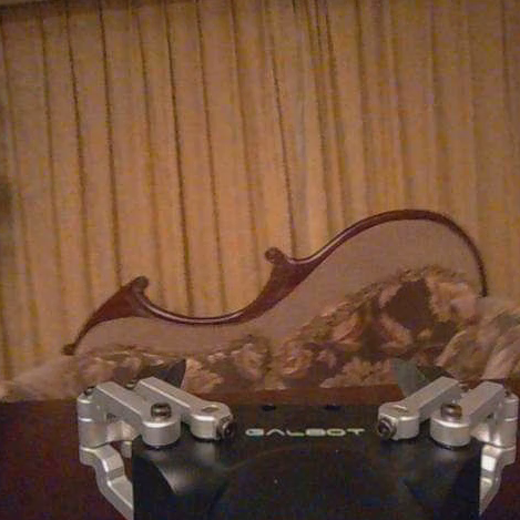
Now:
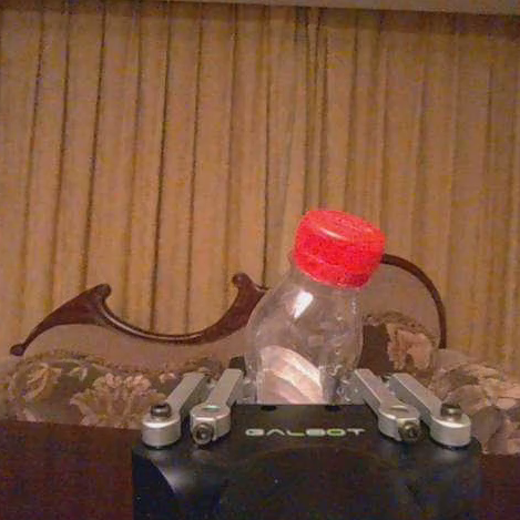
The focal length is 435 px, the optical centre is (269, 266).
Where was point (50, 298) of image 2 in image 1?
[90, 298]
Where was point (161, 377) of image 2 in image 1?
[210, 358]
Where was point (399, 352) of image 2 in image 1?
[442, 303]
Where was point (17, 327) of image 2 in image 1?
[64, 329]
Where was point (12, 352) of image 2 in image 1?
[63, 352]
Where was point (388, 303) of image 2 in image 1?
[424, 257]
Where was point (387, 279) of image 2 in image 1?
[419, 235]
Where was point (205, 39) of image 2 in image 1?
[203, 20]
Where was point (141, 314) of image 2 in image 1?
[180, 301]
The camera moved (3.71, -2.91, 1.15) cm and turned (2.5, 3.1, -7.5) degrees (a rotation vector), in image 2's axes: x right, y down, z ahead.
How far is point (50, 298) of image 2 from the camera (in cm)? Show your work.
Match in image 1: (90, 298)
Lens distortion: small
With the camera's turn undone = (90, 298) rotated by (-2.5, -3.1, 7.5) degrees = (57, 292)
Disparity in x = 57 − 50 = 7 px, too small to triangulate
Estimated depth ≈ 225.8 cm
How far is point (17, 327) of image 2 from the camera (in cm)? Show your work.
Match in image 1: (64, 329)
Lens distortion: small
With the camera's turn undone = (64, 329) rotated by (-2.5, -3.1, 7.5) degrees = (25, 321)
Disparity in x = 25 − 17 = 8 px, too small to triangulate
Estimated depth ≈ 225.6 cm
